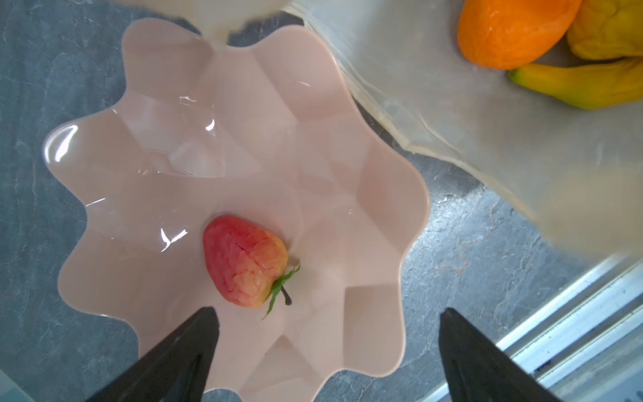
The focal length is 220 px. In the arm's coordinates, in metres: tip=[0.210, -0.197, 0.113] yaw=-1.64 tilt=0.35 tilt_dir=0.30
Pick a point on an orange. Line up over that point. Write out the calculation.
Orange: pixel (507, 31)
Spot straight below the gripper: (337, 246)
Gap right in the image ≈ 0.100 m
Gap up in the image ≈ 0.133 m
Image right, in the arm's axes = (cos(yaw), sin(yaw)) = (cos(-1.64), sin(-1.64)) = (-0.069, -0.998)
Image up, in the arm's axes = (-sin(yaw), cos(yaw)) = (0.998, -0.069)
Move = gap right × image right + gap up × image up = 0.100 × (-0.069, -0.998) + 0.133 × (0.998, -0.069) = (0.126, -0.109) m
Target = tip + move = (0.210, -0.197) + (0.126, -0.109) = (0.336, -0.306) m
Length of the move = √(0.126² + (-0.109)²) = 0.167 m
Lined up to begin with (within 0.02 m)? 0.167 ≥ 0.02, so no
